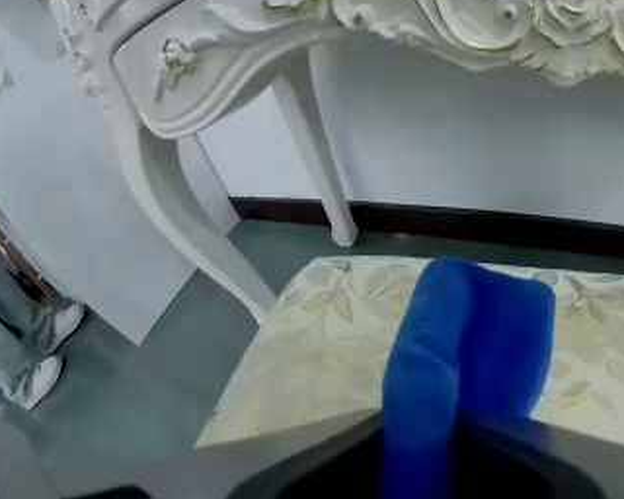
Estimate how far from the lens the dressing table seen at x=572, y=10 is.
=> 2.9 inches
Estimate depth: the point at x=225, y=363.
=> 29.4 inches
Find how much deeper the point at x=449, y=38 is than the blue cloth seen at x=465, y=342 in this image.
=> 1.1 inches
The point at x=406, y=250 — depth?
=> 30.4 inches
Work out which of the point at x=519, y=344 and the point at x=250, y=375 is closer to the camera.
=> the point at x=519, y=344
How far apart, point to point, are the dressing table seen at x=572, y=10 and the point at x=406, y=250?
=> 28.4 inches
